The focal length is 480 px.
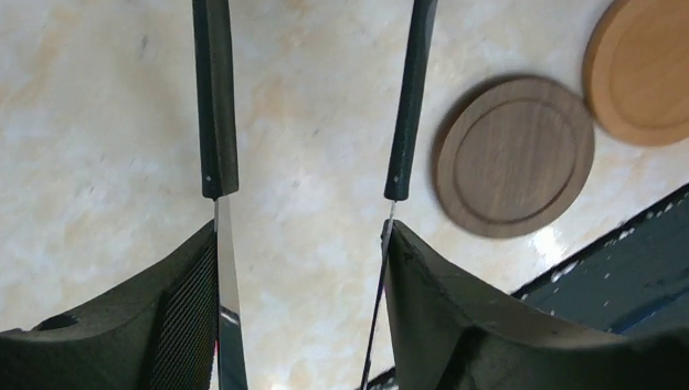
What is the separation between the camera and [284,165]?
0.782 ft

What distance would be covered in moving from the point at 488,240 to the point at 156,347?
0.234 metres

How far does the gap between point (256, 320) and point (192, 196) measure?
8.2 centimetres

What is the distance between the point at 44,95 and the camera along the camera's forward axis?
0.203 meters

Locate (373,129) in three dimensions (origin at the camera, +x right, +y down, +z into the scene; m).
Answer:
(0.014, -0.033, 0.241)

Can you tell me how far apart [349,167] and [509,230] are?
98mm

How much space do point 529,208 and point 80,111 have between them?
235mm

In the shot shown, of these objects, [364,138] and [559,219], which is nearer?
[364,138]

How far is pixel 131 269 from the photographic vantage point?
0.793ft

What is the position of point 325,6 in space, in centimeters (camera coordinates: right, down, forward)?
(-0.9, -8.7, 21.5)

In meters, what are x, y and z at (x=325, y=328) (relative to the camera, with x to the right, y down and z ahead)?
(-0.012, 0.077, 0.279)

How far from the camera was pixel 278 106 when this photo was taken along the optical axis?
8.94 inches

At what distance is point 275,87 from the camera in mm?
223

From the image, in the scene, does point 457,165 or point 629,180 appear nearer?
point 457,165

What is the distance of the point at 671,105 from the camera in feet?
0.866

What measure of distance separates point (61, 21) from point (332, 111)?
0.128 meters

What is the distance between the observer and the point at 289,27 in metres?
0.215

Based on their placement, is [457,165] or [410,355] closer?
[410,355]

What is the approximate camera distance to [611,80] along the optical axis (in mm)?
252

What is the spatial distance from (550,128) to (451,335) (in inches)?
8.00

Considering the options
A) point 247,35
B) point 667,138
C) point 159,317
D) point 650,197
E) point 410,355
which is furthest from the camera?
point 650,197

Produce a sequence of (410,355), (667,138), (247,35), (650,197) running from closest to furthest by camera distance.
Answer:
(410,355) < (247,35) < (667,138) < (650,197)

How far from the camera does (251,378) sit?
282mm
